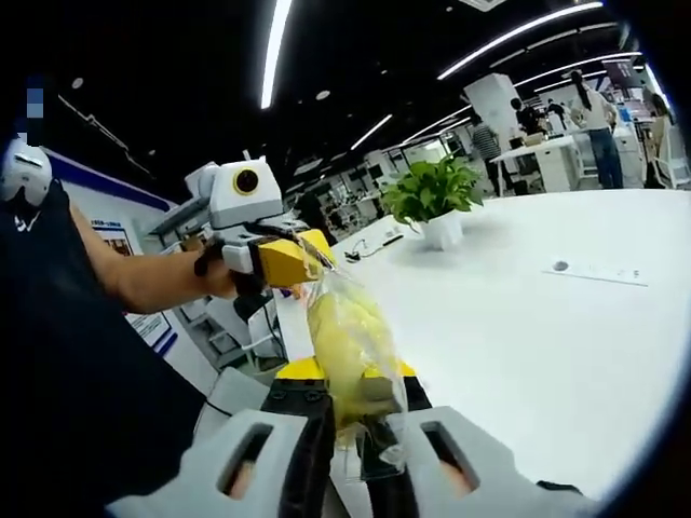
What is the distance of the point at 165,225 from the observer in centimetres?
193.1

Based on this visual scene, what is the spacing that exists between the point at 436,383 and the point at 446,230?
1.766 ft

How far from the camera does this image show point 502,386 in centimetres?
22.7

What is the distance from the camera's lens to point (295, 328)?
749mm

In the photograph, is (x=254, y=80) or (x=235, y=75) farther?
(x=254, y=80)

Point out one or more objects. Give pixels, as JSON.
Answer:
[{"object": "white table", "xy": [540, 336]}]

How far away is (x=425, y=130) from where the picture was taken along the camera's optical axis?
15.838 ft

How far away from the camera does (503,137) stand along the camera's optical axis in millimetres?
3739

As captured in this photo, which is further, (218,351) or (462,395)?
(218,351)

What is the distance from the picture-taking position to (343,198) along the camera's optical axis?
571.8cm

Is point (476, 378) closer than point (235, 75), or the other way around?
point (476, 378)

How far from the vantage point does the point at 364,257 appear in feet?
3.801

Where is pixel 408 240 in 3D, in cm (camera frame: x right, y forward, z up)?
(29.5, 106.3, 7.0)

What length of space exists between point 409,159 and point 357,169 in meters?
1.355

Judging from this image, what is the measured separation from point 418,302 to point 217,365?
274.3 centimetres

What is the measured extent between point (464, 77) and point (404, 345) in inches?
228.09

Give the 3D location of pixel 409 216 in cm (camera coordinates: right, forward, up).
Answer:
(22.0, 77.0, 13.5)

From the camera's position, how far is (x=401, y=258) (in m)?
0.902
